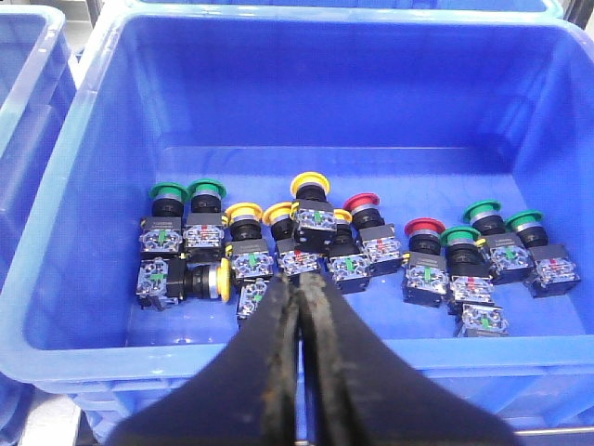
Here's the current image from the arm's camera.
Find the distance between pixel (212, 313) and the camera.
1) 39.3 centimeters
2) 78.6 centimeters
1
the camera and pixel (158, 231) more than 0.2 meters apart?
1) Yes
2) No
1
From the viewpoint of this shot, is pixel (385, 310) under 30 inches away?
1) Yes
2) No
1
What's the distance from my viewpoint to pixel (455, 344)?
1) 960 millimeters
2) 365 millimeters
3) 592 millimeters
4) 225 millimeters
4
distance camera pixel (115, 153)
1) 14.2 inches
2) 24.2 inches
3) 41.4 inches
1
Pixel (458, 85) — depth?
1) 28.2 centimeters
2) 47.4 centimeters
2
